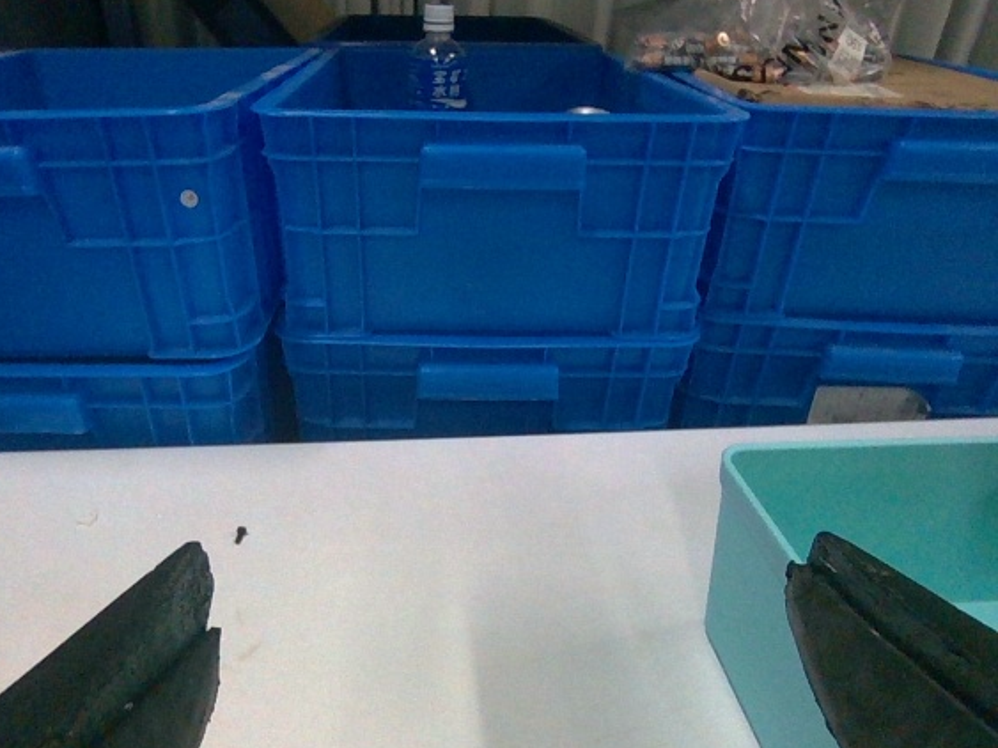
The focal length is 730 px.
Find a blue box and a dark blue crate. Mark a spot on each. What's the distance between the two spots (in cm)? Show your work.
Blue box: at (373, 389), depth: about 55.1 cm
Dark blue crate: at (858, 213), depth: about 52.2 cm
Offset across the image: about 37.8 cm
Depth offset = 55.1 - 52.2 = 2.9 cm
Distance = sqrt(offset across the image^2 + depth offset^2) = sqrt(37.8^2 + 2.9^2) = 37.9 cm
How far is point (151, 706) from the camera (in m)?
0.082
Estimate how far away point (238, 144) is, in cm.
45.1
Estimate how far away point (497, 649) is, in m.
0.360
